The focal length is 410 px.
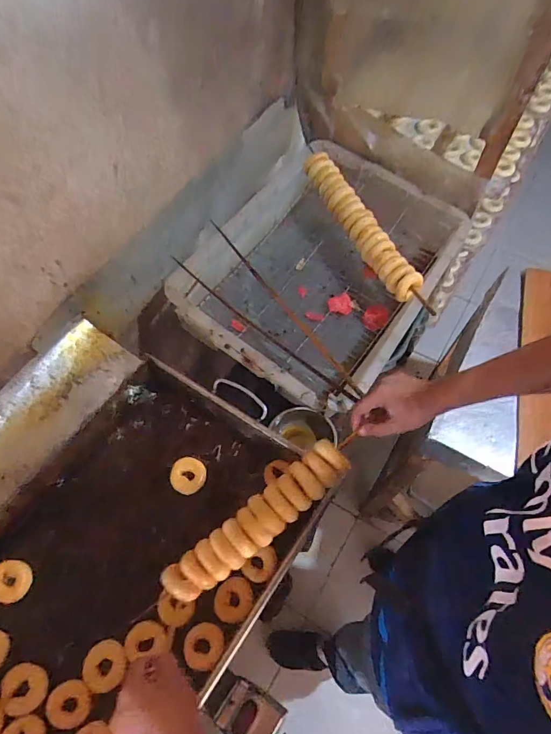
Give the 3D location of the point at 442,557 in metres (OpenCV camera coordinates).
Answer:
(0.228, 0.264, 0.538)

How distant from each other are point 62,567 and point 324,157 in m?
1.164

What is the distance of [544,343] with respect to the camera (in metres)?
0.553

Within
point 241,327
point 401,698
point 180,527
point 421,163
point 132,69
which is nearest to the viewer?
point 401,698

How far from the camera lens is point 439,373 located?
1.587m

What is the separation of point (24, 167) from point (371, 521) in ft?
4.879

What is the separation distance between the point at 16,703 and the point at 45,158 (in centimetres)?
86.3

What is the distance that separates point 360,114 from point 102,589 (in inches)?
55.35

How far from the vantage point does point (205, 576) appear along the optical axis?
607mm

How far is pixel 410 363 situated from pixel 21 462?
168.9 centimetres

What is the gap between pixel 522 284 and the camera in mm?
1110

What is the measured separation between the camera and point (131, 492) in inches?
33.56

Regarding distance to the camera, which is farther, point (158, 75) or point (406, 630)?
point (158, 75)

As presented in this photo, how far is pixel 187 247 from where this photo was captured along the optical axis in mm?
1019

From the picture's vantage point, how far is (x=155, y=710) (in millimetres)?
387

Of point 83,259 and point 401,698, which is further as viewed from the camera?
point 83,259

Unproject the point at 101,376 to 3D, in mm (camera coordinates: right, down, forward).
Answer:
(-359, 25, 830)

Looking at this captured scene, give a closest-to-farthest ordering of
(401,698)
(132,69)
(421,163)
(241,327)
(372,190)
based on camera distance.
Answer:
(401,698) → (132,69) → (241,327) → (372,190) → (421,163)

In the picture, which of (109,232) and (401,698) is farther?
(109,232)

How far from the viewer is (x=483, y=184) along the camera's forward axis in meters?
1.212

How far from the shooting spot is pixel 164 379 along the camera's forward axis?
33.93 inches

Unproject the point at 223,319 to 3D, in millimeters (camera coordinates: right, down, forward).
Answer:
(-129, -108, 1015)

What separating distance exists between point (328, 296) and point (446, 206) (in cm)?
40.8
